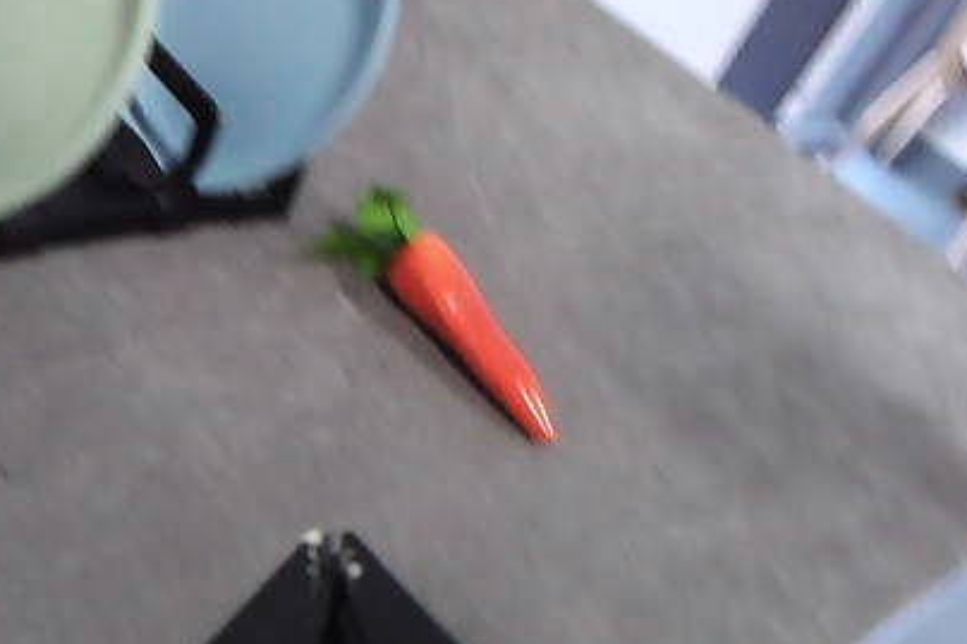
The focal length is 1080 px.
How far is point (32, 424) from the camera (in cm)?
47.9
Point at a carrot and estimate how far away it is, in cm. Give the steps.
Position in the image: (386, 242)
Endpoints: (353, 218), (538, 381)
Span in the image = sqrt((538 - 353)^2 + (381 - 218)^2) = 247 px
Physical span ≈ 14.6 cm
Distance from the camera = focal length * physical span / span in the image = 1080 * 14.6 / 247 = 63.8 cm
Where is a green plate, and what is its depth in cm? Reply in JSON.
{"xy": [13, 3], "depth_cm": 55.2}
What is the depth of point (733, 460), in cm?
62.9
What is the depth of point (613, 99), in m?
0.962
